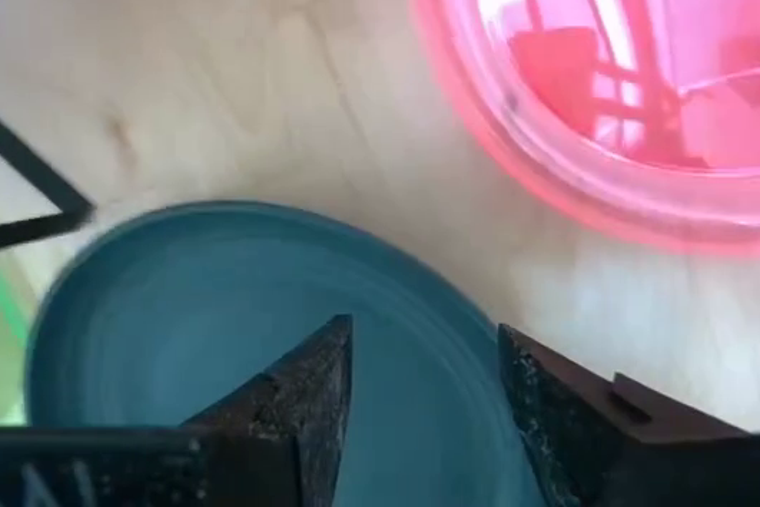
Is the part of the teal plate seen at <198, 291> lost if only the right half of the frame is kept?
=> yes
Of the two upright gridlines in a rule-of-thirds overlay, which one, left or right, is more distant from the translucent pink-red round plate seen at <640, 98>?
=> left
